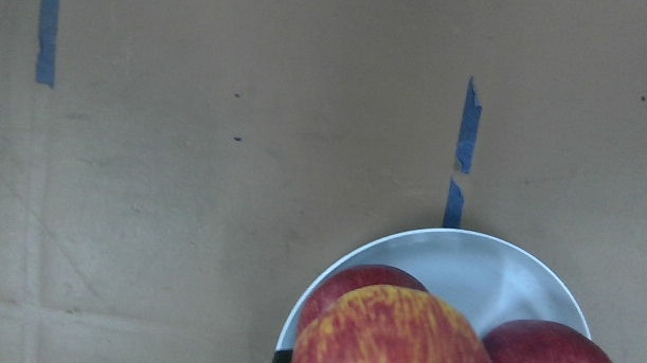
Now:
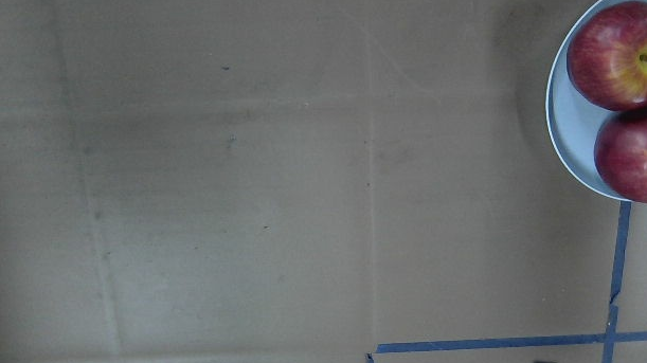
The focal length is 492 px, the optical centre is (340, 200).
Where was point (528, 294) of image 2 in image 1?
out of view
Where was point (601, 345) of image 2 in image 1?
out of view
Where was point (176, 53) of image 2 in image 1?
out of view
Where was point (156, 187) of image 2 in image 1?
out of view
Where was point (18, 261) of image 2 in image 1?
out of view
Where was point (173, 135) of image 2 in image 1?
out of view
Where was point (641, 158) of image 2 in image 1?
out of view
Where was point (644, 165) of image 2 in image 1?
out of view
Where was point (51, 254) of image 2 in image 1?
out of view
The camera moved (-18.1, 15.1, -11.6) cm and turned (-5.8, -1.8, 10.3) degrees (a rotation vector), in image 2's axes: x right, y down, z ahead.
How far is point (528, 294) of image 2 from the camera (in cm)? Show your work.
In image 1: out of view, so can't triangulate
Depth by eye ≈ 46.8 cm
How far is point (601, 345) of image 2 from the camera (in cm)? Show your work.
In image 1: out of view, so can't triangulate
Depth by eye ≈ 48.5 cm
